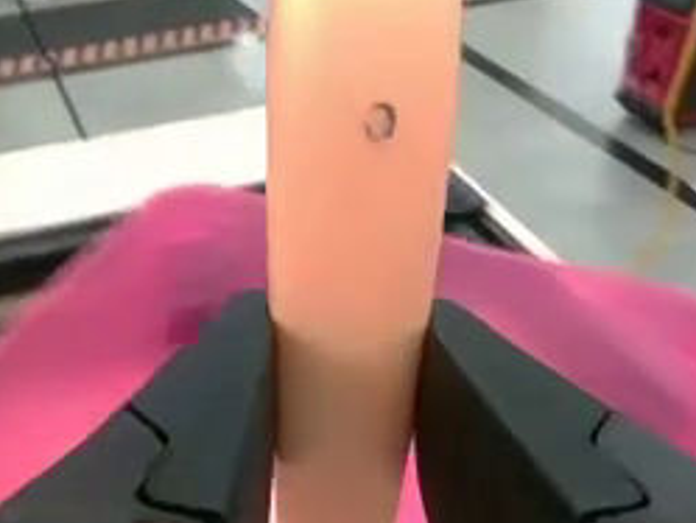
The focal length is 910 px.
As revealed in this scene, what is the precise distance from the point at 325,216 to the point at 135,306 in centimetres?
22.4

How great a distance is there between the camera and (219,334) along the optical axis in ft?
0.302

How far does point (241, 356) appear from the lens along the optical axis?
0.283ft

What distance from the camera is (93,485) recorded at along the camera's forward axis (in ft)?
0.204

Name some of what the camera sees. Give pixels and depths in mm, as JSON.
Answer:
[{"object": "orange-handled fork", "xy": [361, 152], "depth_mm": 92}]

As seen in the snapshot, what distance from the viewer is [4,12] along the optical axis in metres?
2.875

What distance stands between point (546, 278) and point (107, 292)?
139 millimetres

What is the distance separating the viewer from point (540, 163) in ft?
7.119

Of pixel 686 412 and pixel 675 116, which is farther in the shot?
pixel 675 116

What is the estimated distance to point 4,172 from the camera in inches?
17.28

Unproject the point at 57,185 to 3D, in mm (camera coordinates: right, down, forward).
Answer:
(-143, -37, 430)

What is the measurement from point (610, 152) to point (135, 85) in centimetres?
126.6

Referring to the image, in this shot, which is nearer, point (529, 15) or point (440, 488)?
point (440, 488)

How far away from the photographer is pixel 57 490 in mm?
61

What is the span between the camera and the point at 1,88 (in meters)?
2.414

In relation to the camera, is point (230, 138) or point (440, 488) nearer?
point (440, 488)

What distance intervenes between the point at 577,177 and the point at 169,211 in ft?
6.294

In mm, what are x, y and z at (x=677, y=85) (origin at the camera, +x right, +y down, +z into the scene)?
(757, -412, 2144)
